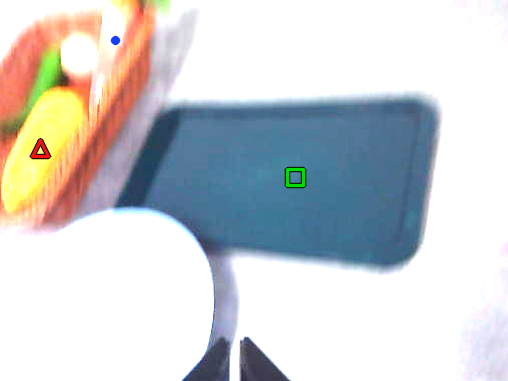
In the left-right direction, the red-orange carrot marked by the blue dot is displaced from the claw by 11.6 cm left.
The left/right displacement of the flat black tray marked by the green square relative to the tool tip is 5.2 cm right.
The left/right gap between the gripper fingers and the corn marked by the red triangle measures 17.7 cm left.
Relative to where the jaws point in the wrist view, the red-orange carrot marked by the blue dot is 9.3 cm up.
